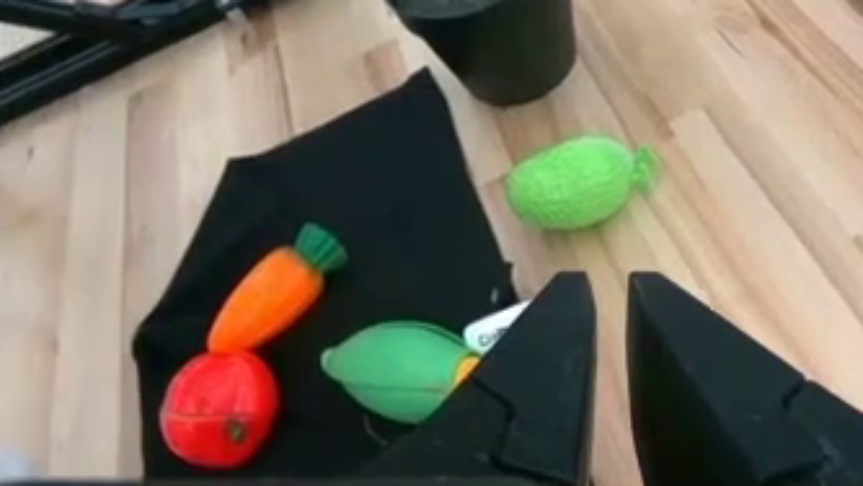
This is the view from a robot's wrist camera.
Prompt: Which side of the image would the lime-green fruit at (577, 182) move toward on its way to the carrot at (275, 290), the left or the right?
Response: left

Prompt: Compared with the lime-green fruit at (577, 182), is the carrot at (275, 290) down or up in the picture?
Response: down

